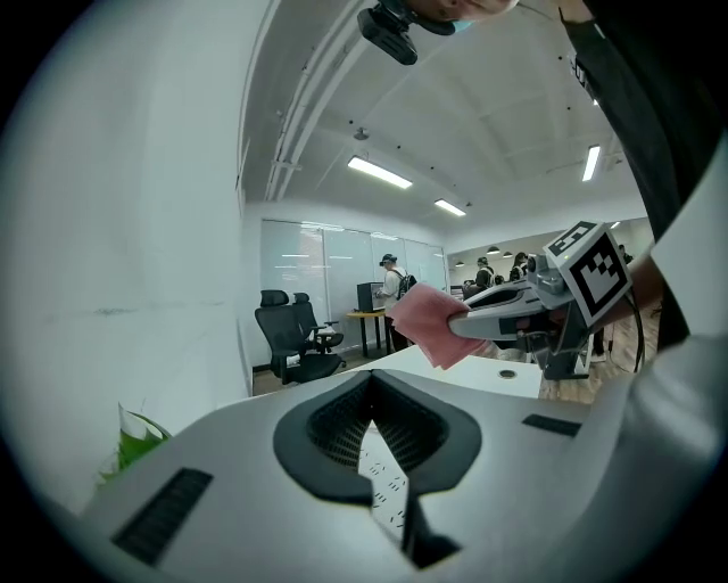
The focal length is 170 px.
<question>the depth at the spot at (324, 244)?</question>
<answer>About 3067 millimeters.</answer>
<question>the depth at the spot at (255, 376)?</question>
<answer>About 2069 millimeters.</answer>
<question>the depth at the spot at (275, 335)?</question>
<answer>About 1505 millimeters.</answer>
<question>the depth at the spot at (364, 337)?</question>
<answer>About 2874 millimeters.</answer>
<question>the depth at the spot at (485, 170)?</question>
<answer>About 3181 millimeters.</answer>
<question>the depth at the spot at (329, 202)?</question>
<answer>About 3123 millimeters.</answer>
